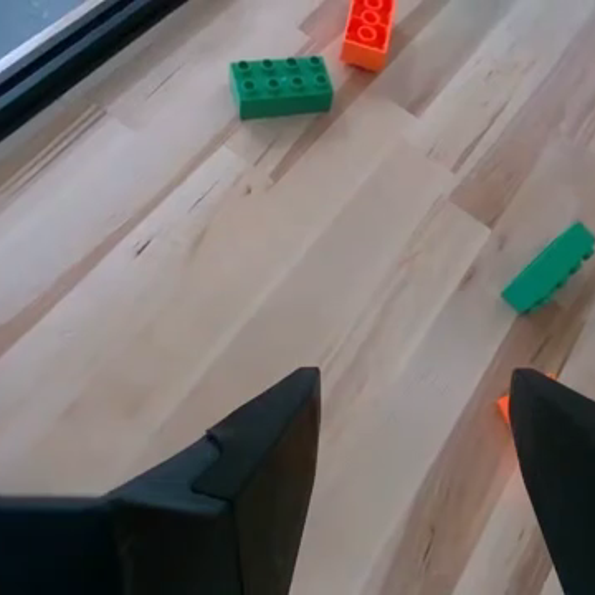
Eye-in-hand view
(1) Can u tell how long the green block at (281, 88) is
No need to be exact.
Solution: 6 centimetres
